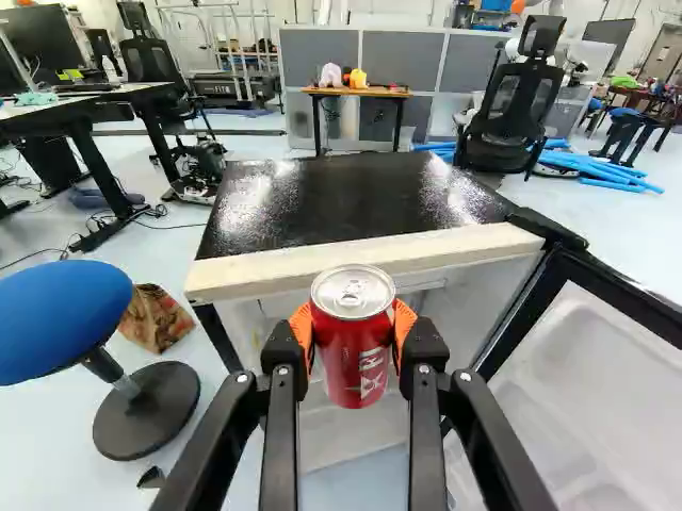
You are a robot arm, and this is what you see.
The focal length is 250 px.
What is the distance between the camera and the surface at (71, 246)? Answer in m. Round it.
1.47
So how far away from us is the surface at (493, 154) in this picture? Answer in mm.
1717
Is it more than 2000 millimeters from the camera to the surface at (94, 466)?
No
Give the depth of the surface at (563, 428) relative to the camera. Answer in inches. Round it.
13
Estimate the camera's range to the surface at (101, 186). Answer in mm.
1525
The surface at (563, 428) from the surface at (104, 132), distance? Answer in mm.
5465
